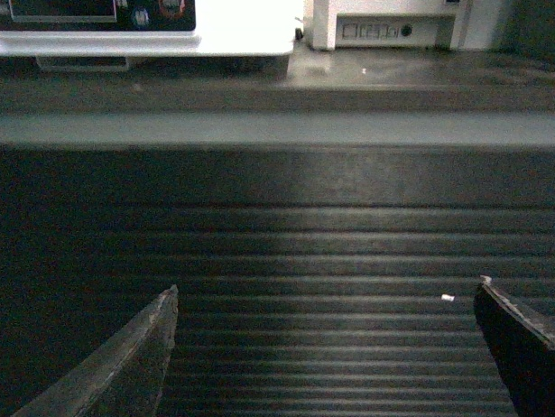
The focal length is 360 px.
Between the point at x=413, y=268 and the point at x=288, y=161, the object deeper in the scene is the point at x=413, y=268.
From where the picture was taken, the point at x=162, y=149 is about 10.1 inches away.
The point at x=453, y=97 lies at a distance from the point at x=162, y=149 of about 7.9 inches.
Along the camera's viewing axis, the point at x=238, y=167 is 10.3 inches out.
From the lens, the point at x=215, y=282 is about 12.3 inches away.
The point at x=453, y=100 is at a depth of 9.4 inches.
